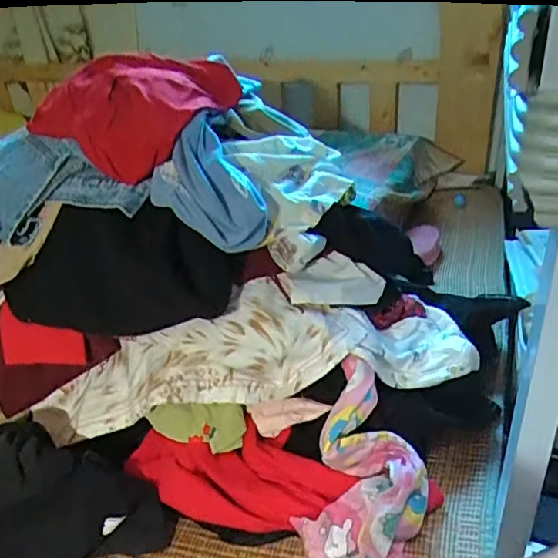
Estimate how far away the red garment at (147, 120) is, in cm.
63.8
